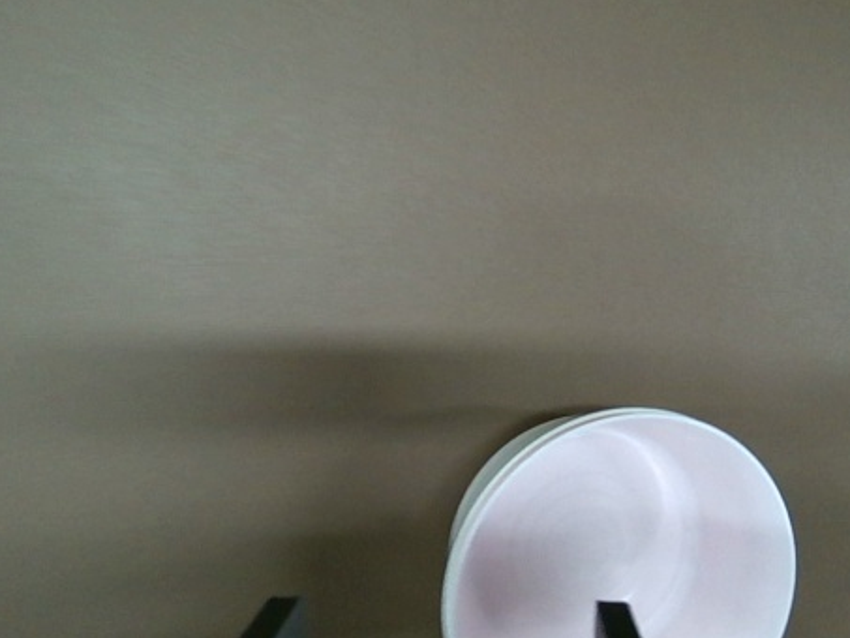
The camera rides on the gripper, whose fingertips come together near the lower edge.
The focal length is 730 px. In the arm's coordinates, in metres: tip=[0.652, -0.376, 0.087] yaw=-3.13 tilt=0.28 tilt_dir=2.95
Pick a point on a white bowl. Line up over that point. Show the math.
White bowl: at (471, 505)
Going straight down, the gripper lands at: (390, 496)
Error right in the picture ≈ 0.021 m
Error up in the picture ≈ 0.006 m
Picture right, in the arm's axes = (cos(yaw), sin(yaw)) = (cos(-3.13), sin(-3.13)) = (-1.000, -0.012)
Picture up, in the arm's axes = (-sin(yaw), cos(yaw)) = (0.012, -1.000)
Move = error right × picture right + error up × picture up = 0.021 × (-1.000, -0.012) + 0.006 × (0.012, -1.000) = (-0.021, -0.006) m
Goal = tip + move = (0.652, -0.376) + (-0.021, -0.006) = (0.631, -0.382) m
Length of the move = √((-0.021)² + (-0.006)²) = 0.022 m
Lined up to begin with (within 0.02 m)? 0.022 ≥ 0.02, so no
